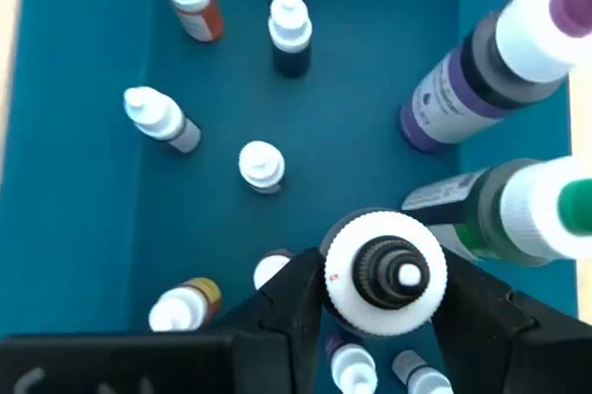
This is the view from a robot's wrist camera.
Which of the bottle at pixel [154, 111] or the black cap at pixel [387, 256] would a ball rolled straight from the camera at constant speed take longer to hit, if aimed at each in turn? the bottle
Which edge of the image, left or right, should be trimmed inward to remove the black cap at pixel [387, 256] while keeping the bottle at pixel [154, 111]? right
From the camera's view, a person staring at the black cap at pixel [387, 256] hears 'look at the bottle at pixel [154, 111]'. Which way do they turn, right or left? left
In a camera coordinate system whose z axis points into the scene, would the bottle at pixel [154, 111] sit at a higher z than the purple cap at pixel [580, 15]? yes
